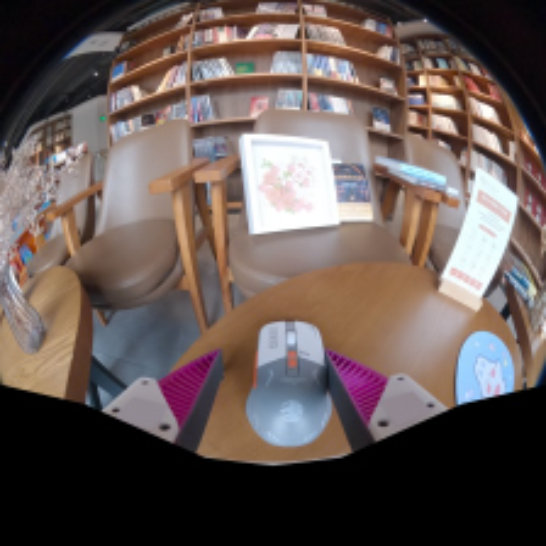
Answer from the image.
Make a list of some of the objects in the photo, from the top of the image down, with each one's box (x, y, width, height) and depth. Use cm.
1. dark book: [373, 107, 17, 25], 124.8 cm
2. brown leather armchair: [195, 110, 215, 200], 48.3 cm
3. brown leather armchair: [49, 119, 163, 213], 55.8 cm
4. white framed floral picture: [239, 134, 100, 100], 58.9 cm
5. dark book: [332, 163, 41, 59], 66.3 cm

